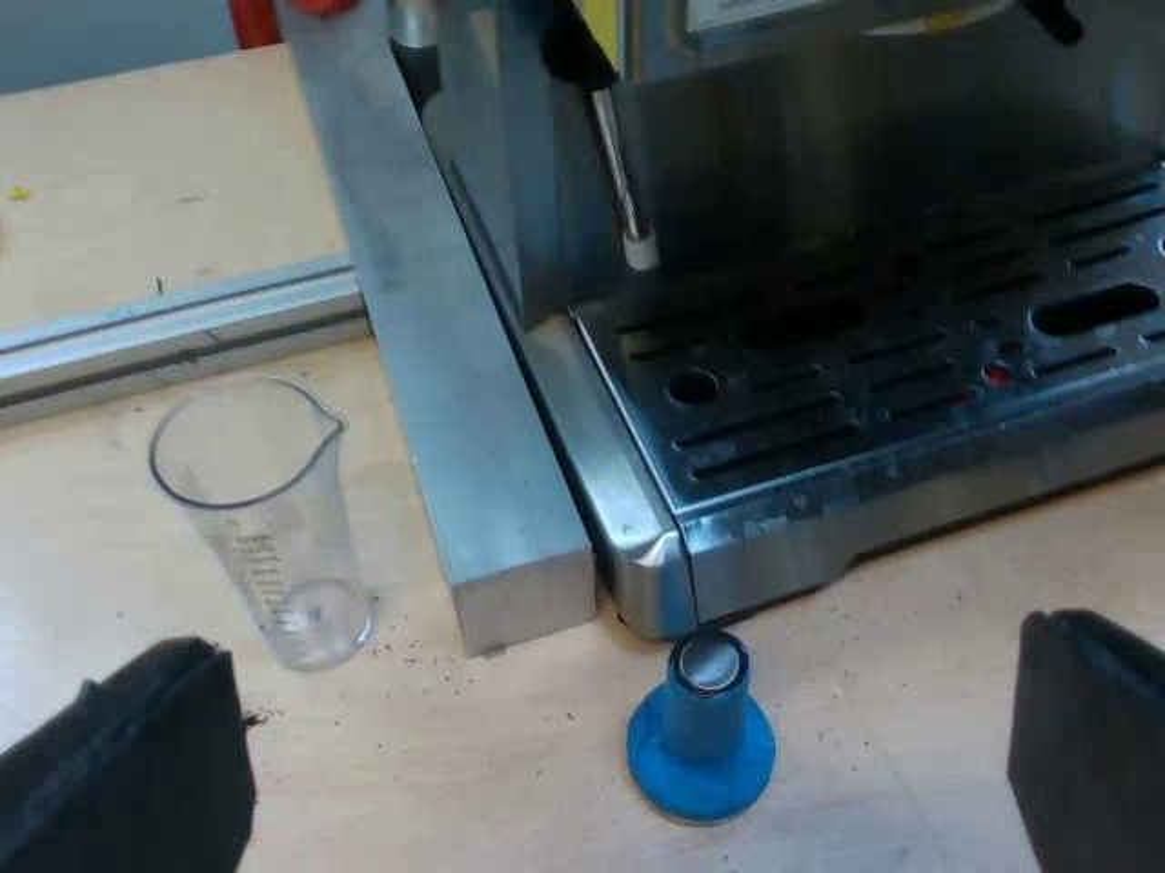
Input: The blue tamper at (699, 742): how wide in centimeters? Reply in plain English.
Output: Looks like 4.8 cm.
Input: Figure out whether the blue tamper at (699, 742) or the espresso machine at (874, 410) is nearer the camera. Reply in plain English.
Output: the blue tamper
